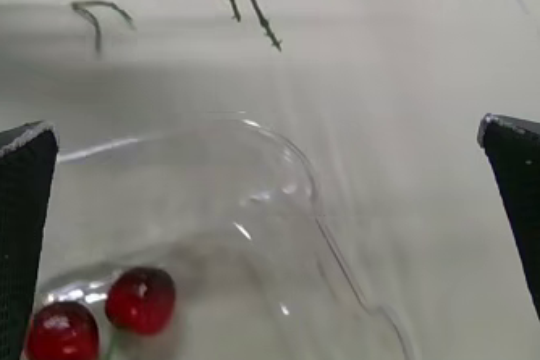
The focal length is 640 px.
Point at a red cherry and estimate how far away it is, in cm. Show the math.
Pixel: (141, 297)
Endpoints: (131, 332), (152, 269)
Span in the image = sqrt((152 - 131)^2 + (332 - 269)^2) = 66 px
Actual span ≈ 2.8 cm
Distance from the camera = focal length * actual span / span in the image = 640 * 2.8 / 66 = 27.2 cm
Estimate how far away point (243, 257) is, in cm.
31.7
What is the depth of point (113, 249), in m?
0.318
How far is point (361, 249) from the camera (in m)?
0.321
